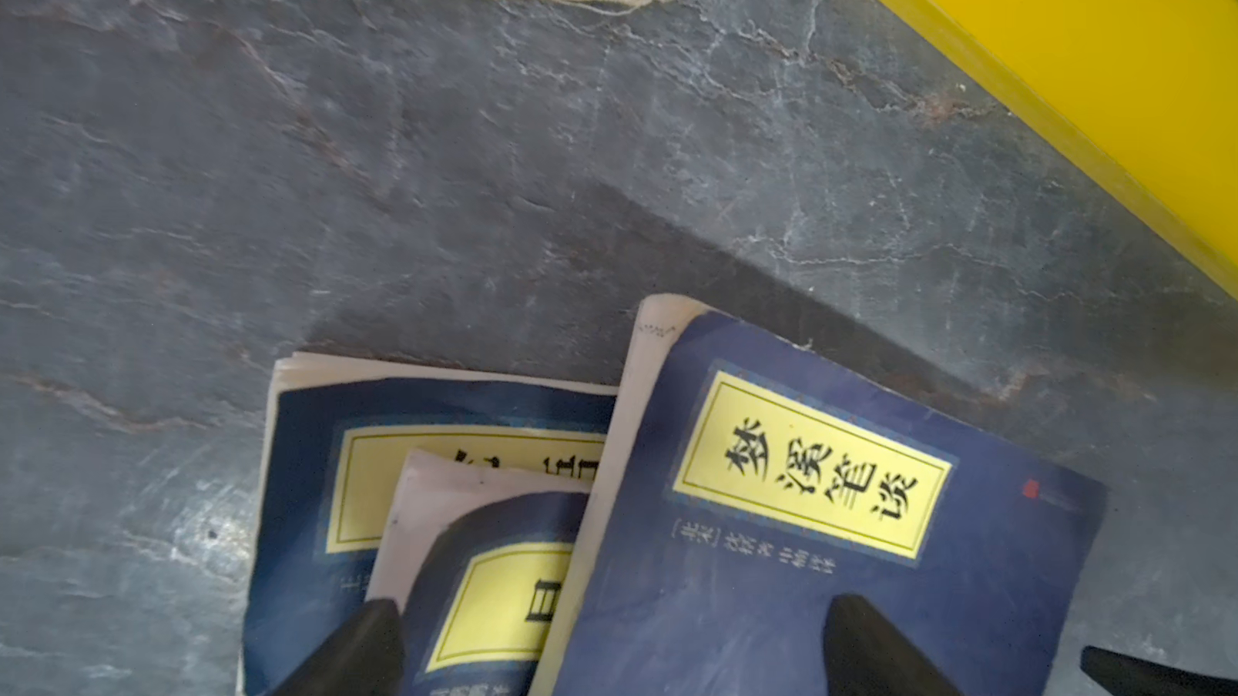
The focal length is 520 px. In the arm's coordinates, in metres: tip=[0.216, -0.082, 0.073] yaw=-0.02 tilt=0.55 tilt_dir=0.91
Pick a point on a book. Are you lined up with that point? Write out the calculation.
Book: at (787, 487)
Where the gripper would land: (546, 548)
Gap right in the image ≈ 0.065 m
Gap up in the image ≈ 0.010 m
Image right, in the arm's axes = (cos(yaw), sin(yaw)) = (cos(-0.02), sin(-0.02)) = (1.000, -0.020)
Image up, in the arm's axes = (-sin(yaw), cos(yaw)) = (0.020, 1.000)
Move = gap right * image right + gap up * image up = 0.065 * (1.000, -0.020) + 0.010 * (0.020, 1.000) = (0.065, 0.009) m
Goal = tip + move = (0.216, -0.082) + (0.065, 0.009) = (0.281, -0.073) m
Length of the move = sqrt(0.065^2 + 0.009^2) = 0.066 m
Lined up (within 0.02 m)? 0.066 >= 0.02, so no
